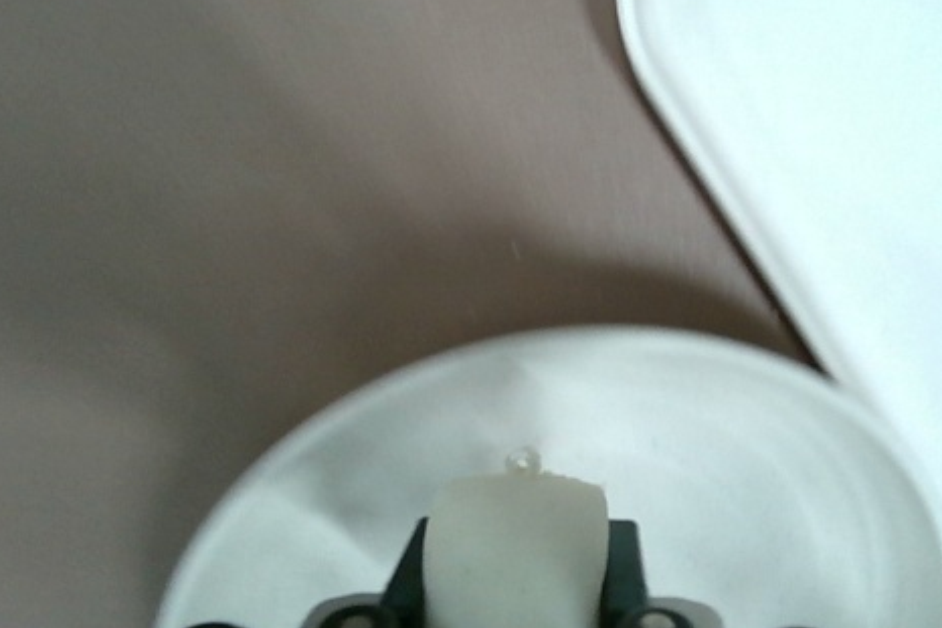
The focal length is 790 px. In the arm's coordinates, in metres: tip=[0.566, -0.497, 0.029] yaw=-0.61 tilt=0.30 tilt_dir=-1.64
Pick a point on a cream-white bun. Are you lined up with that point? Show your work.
Cream-white bun: pixel (510, 616)
Going straight down, the gripper lands at: (511, 503)
Error right in the image ≈ -0.005 m
Error up in the image ≈ 0.026 m, ignoring height (the point only appears below the landing spot because of the viewpoint)
Image right, in the arm's axes = (cos(yaw), sin(yaw)) = (cos(-0.61), sin(-0.61)) = (0.820, -0.573)
Image up, in the arm's axes = (-sin(yaw), cos(yaw)) = (0.573, 0.820)
Move = error right * image right + error up * image up = -0.005 * (0.820, -0.573) + 0.026 * (0.573, 0.820) = (0.011, 0.024) m
New position = tip + move = (0.566, -0.497) + (0.011, 0.024) = (0.577, -0.473) m
Distance to move = sqrt(0.011^2 + 0.024^2) = 0.026 m
Lined up (within 0.02 m)? 0.026 >= 0.02, so no
